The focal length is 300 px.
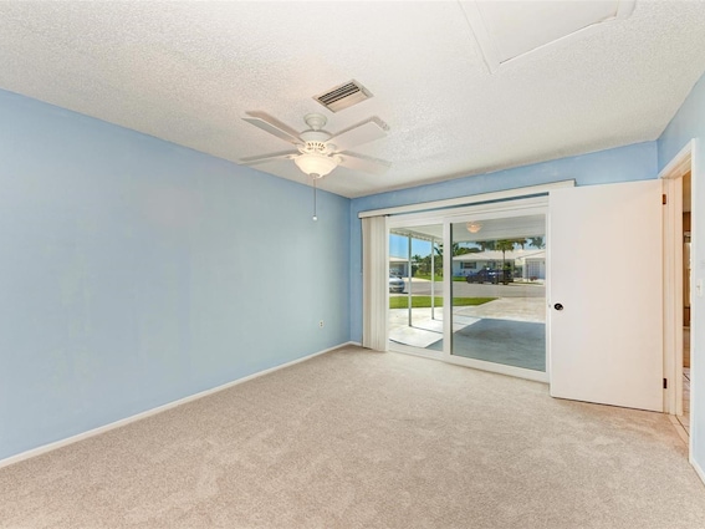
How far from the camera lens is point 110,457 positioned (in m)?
2.09

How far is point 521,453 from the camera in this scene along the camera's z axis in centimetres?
216

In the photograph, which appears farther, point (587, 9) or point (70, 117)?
point (70, 117)

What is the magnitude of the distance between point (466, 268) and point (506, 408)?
186 cm

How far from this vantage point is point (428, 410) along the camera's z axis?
111 inches

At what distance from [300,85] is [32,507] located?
9.56 ft

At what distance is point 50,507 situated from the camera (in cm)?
166

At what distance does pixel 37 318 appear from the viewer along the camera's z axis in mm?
2121

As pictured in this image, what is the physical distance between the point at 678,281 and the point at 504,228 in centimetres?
161

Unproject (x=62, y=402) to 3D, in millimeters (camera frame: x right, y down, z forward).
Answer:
(-2182, 1038, 2224)

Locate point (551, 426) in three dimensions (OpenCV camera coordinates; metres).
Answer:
(1.65, 1.35, 2.55)

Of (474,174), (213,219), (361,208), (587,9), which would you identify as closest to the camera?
(587,9)

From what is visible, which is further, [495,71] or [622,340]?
[622,340]

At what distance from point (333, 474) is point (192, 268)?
2.30 metres

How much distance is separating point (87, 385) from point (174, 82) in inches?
93.0

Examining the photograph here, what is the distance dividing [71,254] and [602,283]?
183 inches

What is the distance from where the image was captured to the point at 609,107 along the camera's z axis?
7.59ft

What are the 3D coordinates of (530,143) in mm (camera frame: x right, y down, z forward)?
(1713, -1166, 2959)

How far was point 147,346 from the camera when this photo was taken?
8.89ft

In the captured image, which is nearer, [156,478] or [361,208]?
[156,478]

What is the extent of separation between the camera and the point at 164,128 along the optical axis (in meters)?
2.60

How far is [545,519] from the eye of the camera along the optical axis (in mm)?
1602

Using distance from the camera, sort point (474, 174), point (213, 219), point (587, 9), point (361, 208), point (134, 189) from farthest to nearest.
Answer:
1. point (361, 208)
2. point (474, 174)
3. point (213, 219)
4. point (134, 189)
5. point (587, 9)
